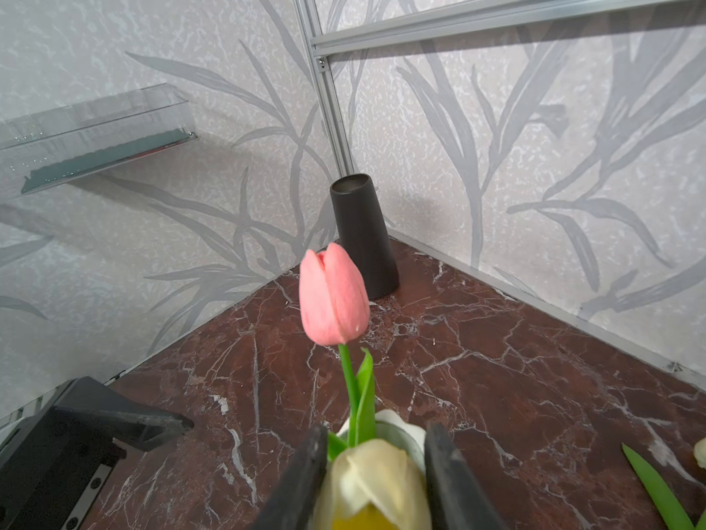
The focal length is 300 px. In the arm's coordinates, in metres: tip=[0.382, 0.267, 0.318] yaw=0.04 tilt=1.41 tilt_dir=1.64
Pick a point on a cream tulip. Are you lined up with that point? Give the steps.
Cream tulip: pixel (364, 509)
Spot straight below the gripper: below the picture
Offset right in the picture ≈ 0.001 m
Offset up in the picture ≈ -0.022 m, after correcting for the viewing angle (in raw pixels, the point is above the landing spot)
Picture right, in the arm's axes = (cos(yaw), sin(yaw)) = (cos(0.04), sin(0.04)) = (0.999, 0.040)
Picture up, in the arm's axes = (-sin(yaw), cos(yaw)) = (-0.040, 0.999)
Move = offset right × picture right + offset up × picture up = 0.001 × (0.999, 0.040) + (-0.022) × (-0.040, 0.999) = (0.002, -0.022) m
New position = tip + move = (0.382, 0.267) + (0.002, -0.022) = (0.384, 0.245) m
Distance to move = √(0.002² + (-0.022)²) = 0.022 m
Lined up (within 0.02 m)? 0.022 ≥ 0.02, so no
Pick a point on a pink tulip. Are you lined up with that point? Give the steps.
Pink tulip: pixel (332, 289)
Spot straight below the gripper: below the picture
Offset right in the picture ≈ -0.016 m
Offset up in the picture ≈ 0.059 m
Picture right, in the arm's axes = (cos(yaw), sin(yaw)) = (cos(0.04), sin(0.04)) = (0.999, 0.040)
Picture up, in the arm's axes = (-sin(yaw), cos(yaw)) = (-0.040, 0.999)
Move = offset right × picture right + offset up × picture up = -0.016 × (0.999, 0.040) + 0.059 × (-0.040, 0.999) = (-0.018, 0.058) m
New position = tip + move = (0.382, 0.267) + (-0.018, 0.058) = (0.364, 0.325) m
Distance to move = √((-0.018)² + 0.058²) = 0.061 m
Lined up (within 0.02 m)? 0.061 ≥ 0.02, so no
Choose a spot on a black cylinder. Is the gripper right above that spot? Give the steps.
Black cylinder: pixel (364, 238)
Spot straight below the gripper: below the picture
Offset right in the picture ≈ -0.042 m
Offset up in the picture ≈ 0.399 m
Picture right, in the arm's axes = (cos(yaw), sin(yaw)) = (cos(0.04), sin(0.04)) = (0.999, 0.040)
Picture up, in the arm's axes = (-sin(yaw), cos(yaw)) = (-0.040, 0.999)
Move = offset right × picture right + offset up × picture up = -0.042 × (0.999, 0.040) + 0.399 × (-0.040, 0.999) = (-0.058, 0.397) m
New position = tip + move = (0.382, 0.267) + (-0.058, 0.397) = (0.324, 0.664) m
Distance to move = √((-0.058)² + 0.397²) = 0.401 m
Lined up (within 0.02 m)? 0.401 ≥ 0.02, so no
